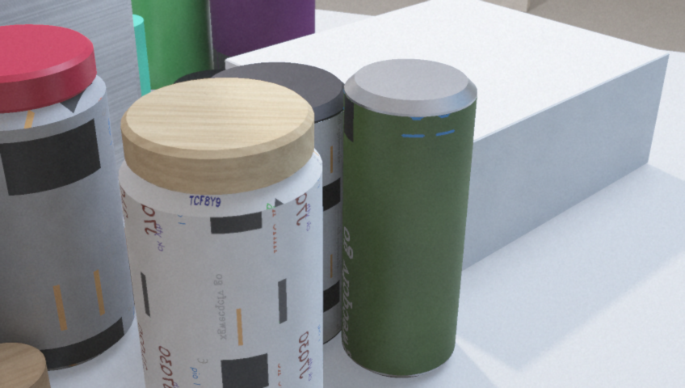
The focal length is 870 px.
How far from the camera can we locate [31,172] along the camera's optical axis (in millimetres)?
340

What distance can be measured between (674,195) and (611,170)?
0.135ft

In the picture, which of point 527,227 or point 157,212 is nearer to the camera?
point 157,212

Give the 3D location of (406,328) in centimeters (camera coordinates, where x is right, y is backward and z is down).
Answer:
(2.7, -37.2, 5.7)

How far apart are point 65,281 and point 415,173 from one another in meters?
0.15

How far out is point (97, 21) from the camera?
45.4 cm

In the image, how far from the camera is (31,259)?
0.36 metres

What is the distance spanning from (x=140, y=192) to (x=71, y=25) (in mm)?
206

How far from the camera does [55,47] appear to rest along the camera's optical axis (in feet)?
1.16

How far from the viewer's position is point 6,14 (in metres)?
0.41

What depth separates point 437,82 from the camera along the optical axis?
34.2 cm

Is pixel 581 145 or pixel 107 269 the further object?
pixel 581 145

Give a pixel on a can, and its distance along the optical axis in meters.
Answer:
[405,212], 0.345 meters

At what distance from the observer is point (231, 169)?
0.842ft

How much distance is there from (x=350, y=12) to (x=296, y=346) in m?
3.62

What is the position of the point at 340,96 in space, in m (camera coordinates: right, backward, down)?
(-0.001, -0.362, -0.040)

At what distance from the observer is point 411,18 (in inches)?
23.54

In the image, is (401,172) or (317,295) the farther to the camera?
(401,172)
